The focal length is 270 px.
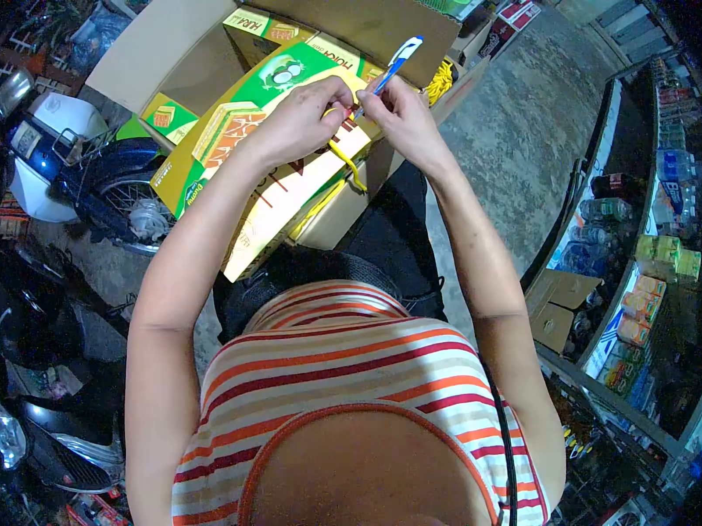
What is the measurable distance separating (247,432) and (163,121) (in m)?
0.51

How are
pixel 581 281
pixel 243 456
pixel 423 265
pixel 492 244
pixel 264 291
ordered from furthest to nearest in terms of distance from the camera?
1. pixel 581 281
2. pixel 423 265
3. pixel 264 291
4. pixel 492 244
5. pixel 243 456

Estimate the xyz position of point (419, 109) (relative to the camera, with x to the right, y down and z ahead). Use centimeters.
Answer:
(7.3, -16.0, 24.3)

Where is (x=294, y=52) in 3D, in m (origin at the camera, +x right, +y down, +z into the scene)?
(-0.075, -0.297, 0.289)

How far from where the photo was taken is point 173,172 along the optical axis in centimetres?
30.1

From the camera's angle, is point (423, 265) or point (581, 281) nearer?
point (423, 265)

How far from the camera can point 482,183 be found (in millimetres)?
1012

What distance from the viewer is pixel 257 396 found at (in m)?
0.16

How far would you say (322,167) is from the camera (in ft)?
0.99

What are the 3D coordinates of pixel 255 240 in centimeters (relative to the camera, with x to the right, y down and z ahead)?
(-11.4, -2.8, 30.9)

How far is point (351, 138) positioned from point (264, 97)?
13.2cm

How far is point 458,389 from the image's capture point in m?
0.18

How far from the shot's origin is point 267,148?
23.0cm

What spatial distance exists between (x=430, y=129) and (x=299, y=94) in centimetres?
13.9

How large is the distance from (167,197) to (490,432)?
444 millimetres

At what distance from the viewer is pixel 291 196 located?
0.31 meters

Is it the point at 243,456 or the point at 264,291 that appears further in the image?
the point at 264,291

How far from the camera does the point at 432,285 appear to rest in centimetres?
47.3

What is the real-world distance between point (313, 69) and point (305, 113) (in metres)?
0.13

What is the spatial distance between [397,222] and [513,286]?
9.70 inches

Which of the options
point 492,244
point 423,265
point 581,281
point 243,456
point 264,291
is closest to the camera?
point 243,456

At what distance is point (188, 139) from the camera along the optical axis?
0.975 feet
